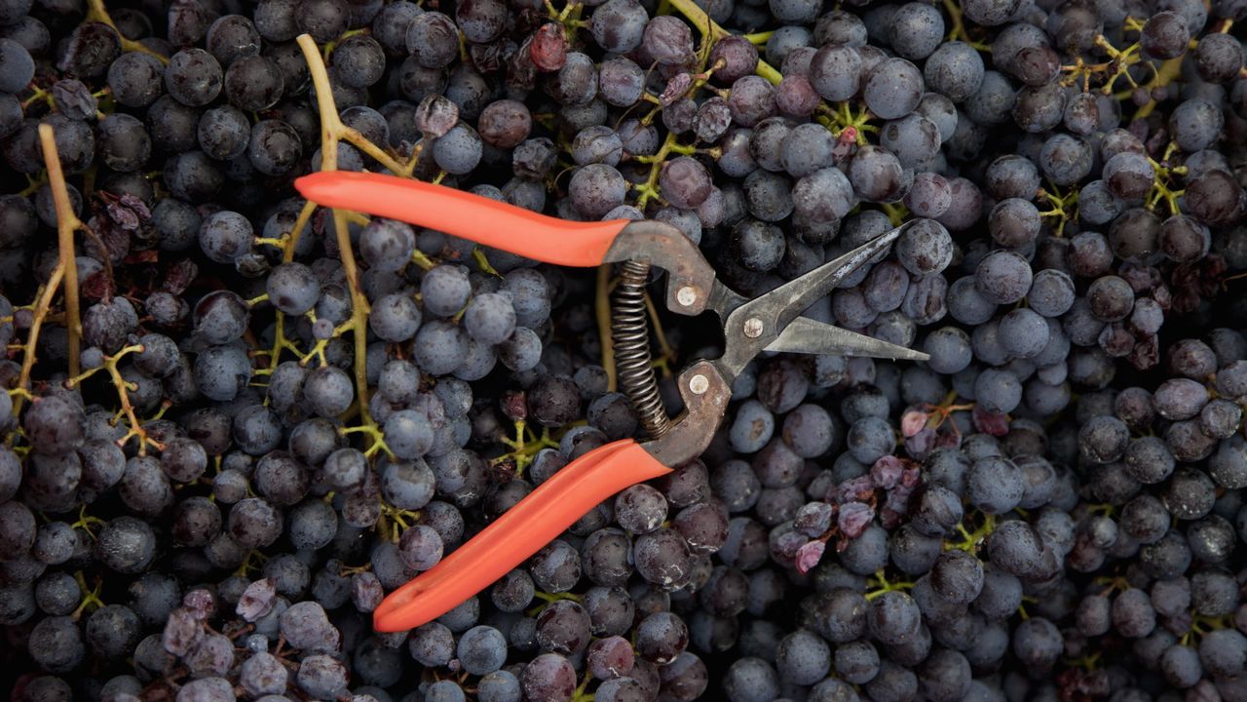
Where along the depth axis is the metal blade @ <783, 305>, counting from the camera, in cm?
48.9 cm
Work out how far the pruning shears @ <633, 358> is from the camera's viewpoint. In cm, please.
48.7 cm
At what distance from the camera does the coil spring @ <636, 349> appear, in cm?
48.7 cm
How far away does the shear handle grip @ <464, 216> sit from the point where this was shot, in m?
0.463 m
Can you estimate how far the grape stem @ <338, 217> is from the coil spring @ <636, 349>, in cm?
9.2 cm
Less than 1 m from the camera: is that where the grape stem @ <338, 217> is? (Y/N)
Y
